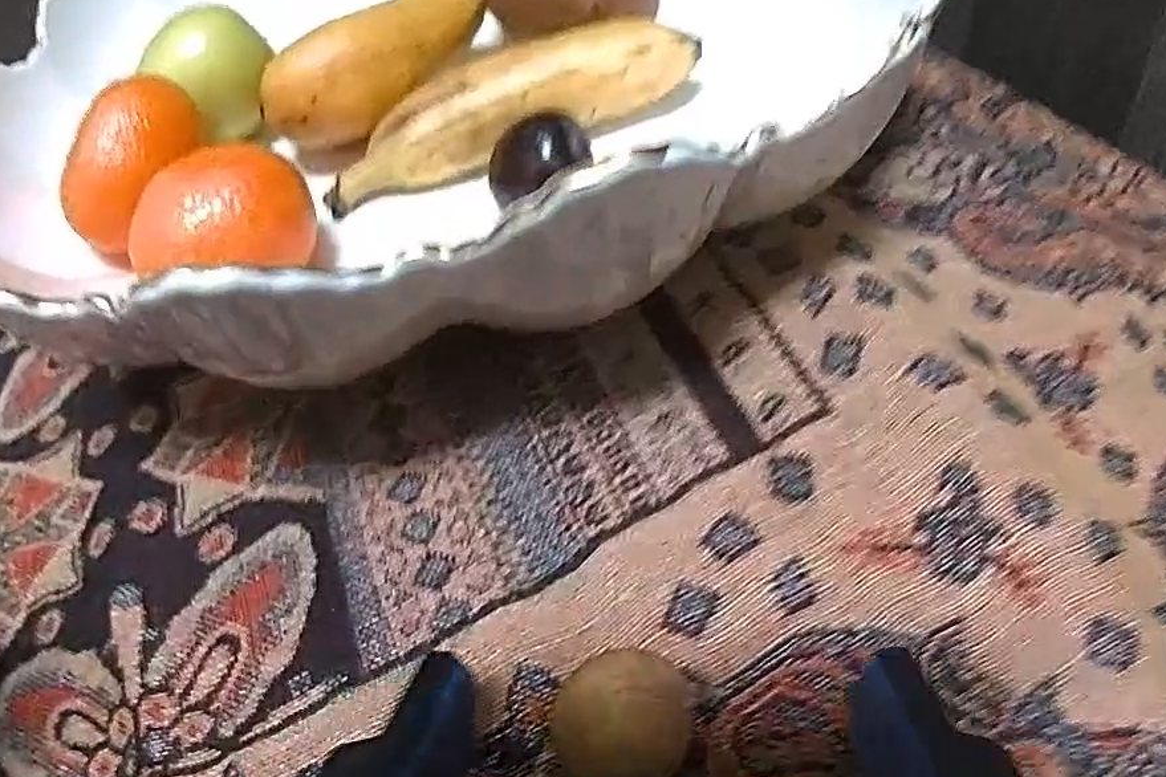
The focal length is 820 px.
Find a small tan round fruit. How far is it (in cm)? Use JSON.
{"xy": [620, 712], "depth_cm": 11.6}
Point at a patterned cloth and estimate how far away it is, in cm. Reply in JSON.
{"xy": [1010, 414], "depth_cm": 15.7}
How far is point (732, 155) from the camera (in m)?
0.118
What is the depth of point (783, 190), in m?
0.150
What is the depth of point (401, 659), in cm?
13.8
